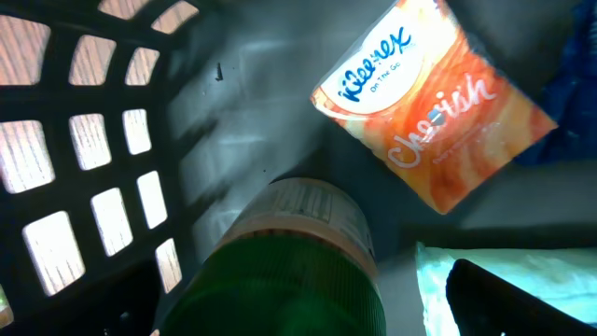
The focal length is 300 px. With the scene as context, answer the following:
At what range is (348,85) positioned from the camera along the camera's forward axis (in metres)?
0.107

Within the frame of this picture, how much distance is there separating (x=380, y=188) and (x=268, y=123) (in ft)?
0.208

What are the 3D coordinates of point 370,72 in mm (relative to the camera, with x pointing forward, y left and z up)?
(104, -24, 33)

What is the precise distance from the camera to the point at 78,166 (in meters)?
0.105

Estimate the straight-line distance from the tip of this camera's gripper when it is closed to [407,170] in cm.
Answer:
5.8

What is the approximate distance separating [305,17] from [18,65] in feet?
0.322

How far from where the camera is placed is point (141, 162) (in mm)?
132

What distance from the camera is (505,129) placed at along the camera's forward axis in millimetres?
105

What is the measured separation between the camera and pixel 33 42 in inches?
3.21

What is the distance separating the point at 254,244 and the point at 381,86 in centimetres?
6.8

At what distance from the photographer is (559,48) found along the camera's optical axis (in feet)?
0.374

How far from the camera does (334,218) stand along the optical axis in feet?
0.361

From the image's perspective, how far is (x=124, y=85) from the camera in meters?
0.118

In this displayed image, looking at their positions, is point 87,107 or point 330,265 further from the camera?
point 87,107

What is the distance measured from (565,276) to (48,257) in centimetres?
19.7

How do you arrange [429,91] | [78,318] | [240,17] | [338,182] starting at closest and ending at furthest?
1. [78,318]
2. [429,91]
3. [240,17]
4. [338,182]

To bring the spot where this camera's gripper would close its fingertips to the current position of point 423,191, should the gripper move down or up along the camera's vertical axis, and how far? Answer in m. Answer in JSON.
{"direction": "up", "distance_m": 0.025}

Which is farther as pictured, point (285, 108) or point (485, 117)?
point (285, 108)

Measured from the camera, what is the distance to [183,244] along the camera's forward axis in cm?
15.8

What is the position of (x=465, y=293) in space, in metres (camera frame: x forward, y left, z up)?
(0.084, -0.046, -0.035)

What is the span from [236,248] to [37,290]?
6.4cm

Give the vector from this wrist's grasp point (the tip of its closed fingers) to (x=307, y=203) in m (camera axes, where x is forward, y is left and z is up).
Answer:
(0.019, -0.003, 0.020)

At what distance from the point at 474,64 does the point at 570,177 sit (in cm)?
8.1

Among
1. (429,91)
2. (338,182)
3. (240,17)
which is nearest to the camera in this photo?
(429,91)

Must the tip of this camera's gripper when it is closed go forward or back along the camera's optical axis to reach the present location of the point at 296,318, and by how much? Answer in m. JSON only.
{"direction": "back", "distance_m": 0.027}

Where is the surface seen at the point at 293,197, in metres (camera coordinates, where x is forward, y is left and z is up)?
(0.120, 0.003, -0.011)

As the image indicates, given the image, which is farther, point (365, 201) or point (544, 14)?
point (365, 201)
